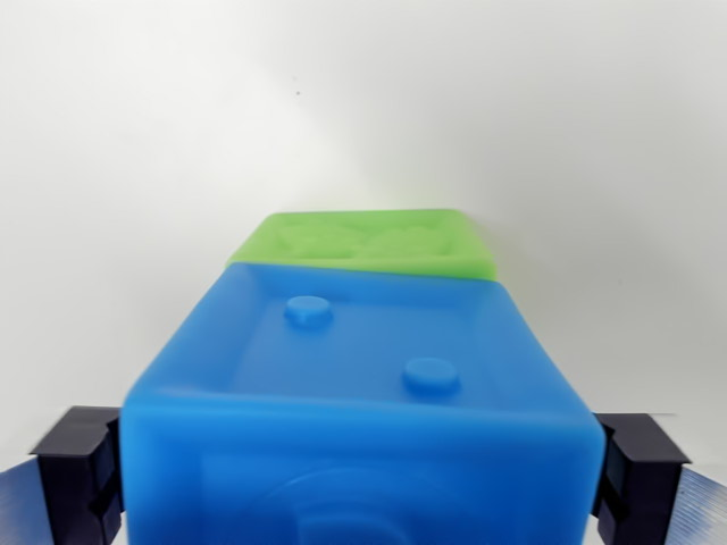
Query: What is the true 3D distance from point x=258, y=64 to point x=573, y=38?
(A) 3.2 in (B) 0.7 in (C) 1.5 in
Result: (A)
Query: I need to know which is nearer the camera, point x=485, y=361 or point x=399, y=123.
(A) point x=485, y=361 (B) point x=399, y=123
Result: (A)
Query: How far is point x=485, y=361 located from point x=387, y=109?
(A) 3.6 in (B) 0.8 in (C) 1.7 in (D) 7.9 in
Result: (A)
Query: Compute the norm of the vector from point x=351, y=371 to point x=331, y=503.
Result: 0.6 in
